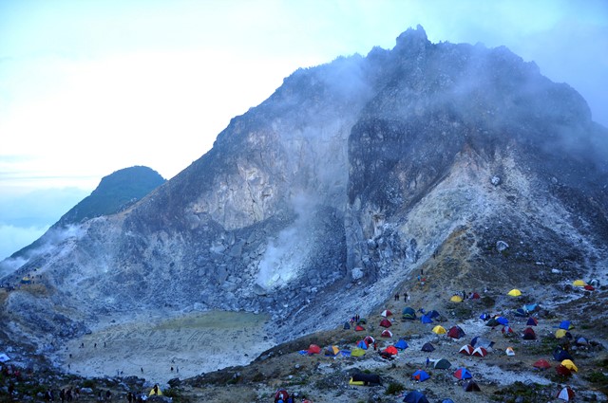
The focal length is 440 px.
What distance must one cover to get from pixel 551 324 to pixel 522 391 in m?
13.6

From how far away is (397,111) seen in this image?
227ft

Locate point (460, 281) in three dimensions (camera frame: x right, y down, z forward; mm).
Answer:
(15923, 8131, 45094)

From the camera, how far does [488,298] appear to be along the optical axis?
42.3 meters

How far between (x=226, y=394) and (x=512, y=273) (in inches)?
1256

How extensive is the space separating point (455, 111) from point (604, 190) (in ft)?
71.0

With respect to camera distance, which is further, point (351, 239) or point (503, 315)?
point (351, 239)

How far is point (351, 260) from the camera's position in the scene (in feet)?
210

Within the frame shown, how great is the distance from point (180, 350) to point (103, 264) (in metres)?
32.6

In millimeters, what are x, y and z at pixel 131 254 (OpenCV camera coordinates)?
(-30024, 9264, 77062)

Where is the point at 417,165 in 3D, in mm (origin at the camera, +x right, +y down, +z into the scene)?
(16249, -5167, 63344)

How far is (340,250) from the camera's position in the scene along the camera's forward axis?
6888 cm

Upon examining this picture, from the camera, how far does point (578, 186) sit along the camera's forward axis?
5603cm

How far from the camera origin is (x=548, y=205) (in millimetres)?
53969

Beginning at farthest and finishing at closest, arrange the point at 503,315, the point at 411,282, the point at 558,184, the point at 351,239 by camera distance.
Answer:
the point at 351,239, the point at 558,184, the point at 411,282, the point at 503,315

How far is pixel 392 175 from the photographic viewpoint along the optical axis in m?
64.7

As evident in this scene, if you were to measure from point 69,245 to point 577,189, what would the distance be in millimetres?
77581

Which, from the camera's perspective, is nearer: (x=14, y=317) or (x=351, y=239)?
(x=14, y=317)

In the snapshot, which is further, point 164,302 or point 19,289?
point 164,302

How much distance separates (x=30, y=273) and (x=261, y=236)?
119ft

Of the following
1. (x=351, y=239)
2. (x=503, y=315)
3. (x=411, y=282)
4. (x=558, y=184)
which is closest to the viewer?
(x=503, y=315)

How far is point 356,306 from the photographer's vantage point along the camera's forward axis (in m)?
50.1

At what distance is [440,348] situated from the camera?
34.1 metres
